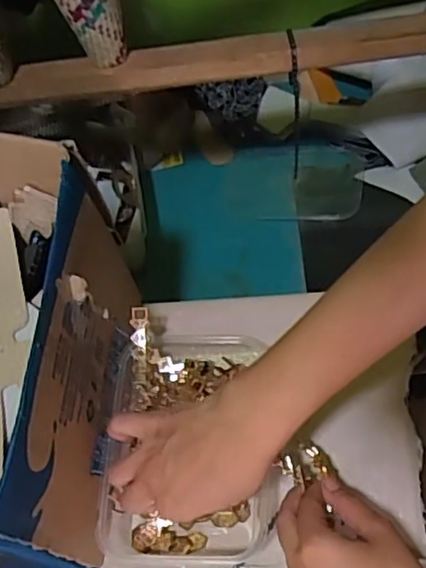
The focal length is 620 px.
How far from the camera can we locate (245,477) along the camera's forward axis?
14.23 inches

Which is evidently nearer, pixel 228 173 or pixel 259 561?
pixel 259 561

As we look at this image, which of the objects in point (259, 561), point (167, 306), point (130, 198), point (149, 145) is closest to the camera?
point (259, 561)

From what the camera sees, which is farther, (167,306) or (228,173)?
(228,173)

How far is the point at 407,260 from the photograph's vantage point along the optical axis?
33.7 centimetres

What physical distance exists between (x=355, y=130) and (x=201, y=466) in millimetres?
562

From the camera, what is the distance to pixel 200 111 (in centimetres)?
89.9

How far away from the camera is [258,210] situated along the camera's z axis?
2.597 feet

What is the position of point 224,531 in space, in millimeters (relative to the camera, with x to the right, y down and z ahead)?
(8, 185, 446)

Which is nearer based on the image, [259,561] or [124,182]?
[259,561]

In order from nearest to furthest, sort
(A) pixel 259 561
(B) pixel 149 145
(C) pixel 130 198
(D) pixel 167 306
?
1. (A) pixel 259 561
2. (D) pixel 167 306
3. (C) pixel 130 198
4. (B) pixel 149 145

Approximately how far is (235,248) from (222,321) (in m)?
0.24

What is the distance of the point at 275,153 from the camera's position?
82.7cm

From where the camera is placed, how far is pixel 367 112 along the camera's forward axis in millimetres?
815

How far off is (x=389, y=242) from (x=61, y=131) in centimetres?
55.4

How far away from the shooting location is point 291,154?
2.689 ft

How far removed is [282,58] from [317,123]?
10.82 inches

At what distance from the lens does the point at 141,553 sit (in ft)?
1.44

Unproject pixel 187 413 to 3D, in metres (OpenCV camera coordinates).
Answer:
(-0.015, 0.082, 0.383)

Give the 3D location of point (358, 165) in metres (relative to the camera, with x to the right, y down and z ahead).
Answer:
(0.185, -0.146, 0.798)

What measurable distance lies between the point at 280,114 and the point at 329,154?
3.21 inches

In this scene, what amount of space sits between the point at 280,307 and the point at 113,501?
21.4cm

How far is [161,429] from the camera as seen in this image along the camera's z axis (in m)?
0.39
